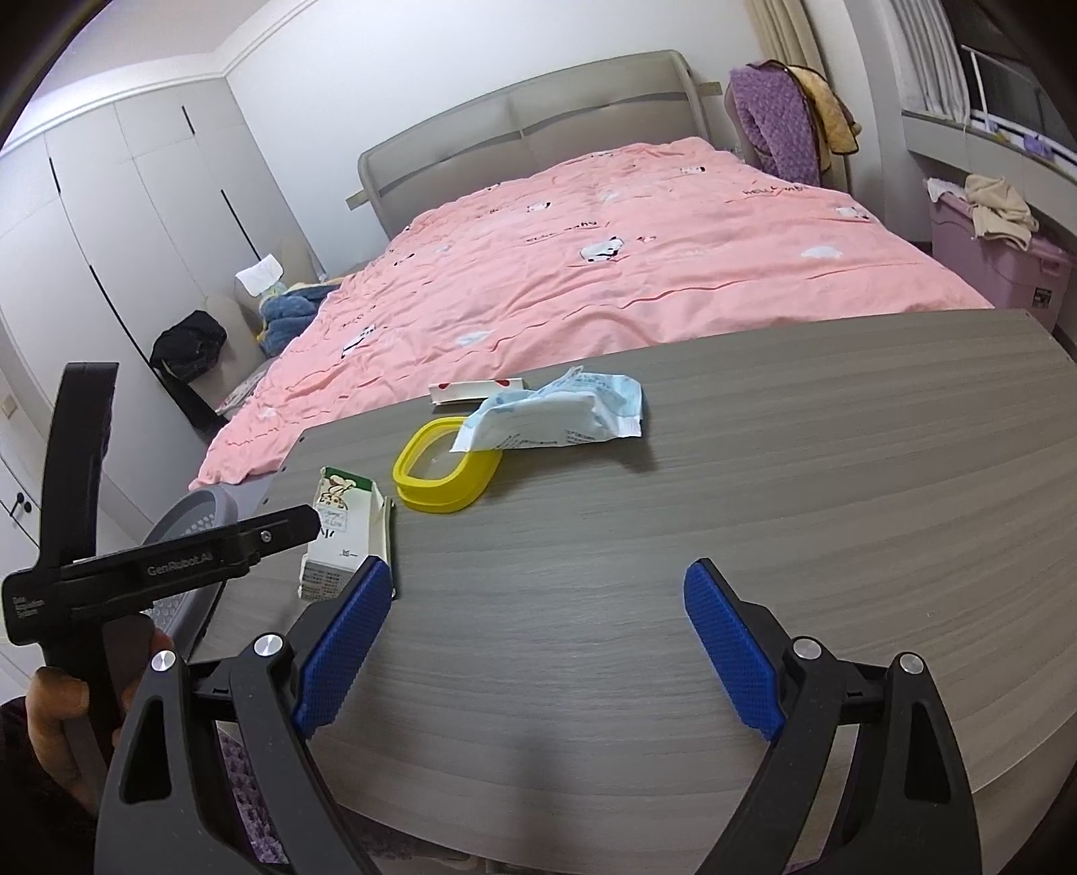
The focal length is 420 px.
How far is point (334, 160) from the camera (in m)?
1.86
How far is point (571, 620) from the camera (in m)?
0.17
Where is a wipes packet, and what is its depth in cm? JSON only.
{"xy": [581, 408], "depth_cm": 21.9}
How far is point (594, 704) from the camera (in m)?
0.14
